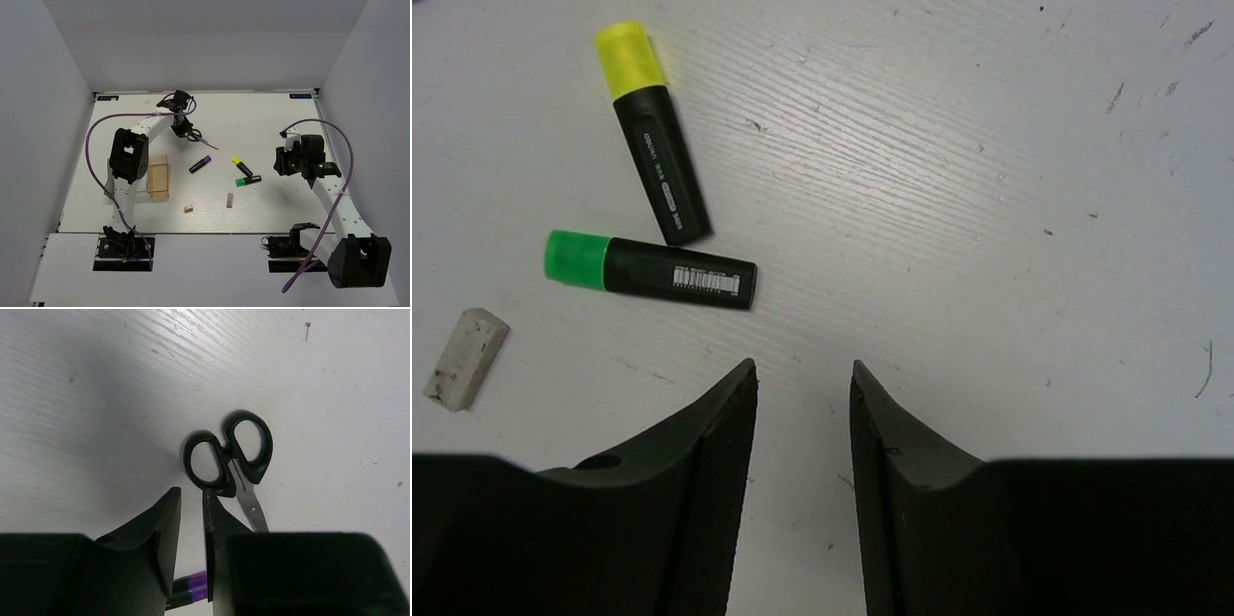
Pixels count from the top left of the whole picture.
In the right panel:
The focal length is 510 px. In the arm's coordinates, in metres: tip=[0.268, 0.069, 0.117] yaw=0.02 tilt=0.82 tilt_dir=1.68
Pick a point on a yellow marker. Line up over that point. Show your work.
Yellow marker: pixel (650, 129)
Going straight down, the gripper lands at: (828, 333)
Error right in the image: about -0.085 m
Error up in the image: about 0.098 m
Image right, in the arm's axes = (cos(yaw), sin(yaw)) = (cos(0.02), sin(0.02)) = (1.000, 0.020)
Image up, in the arm's axes = (-sin(yaw), cos(yaw)) = (-0.020, 1.000)
Move = error right * image right + error up * image up = -0.085 * (1.000, 0.020) + 0.098 * (-0.020, 1.000) = (-0.087, 0.096) m
Target = tip + move = (0.268, 0.069) + (-0.087, 0.096) = (0.181, 0.165) m
Distance to move = sqrt((-0.087)^2 + 0.096^2) = 0.130 m
Already lined up (within 0.02 m)? 0.130 >= 0.02, so no
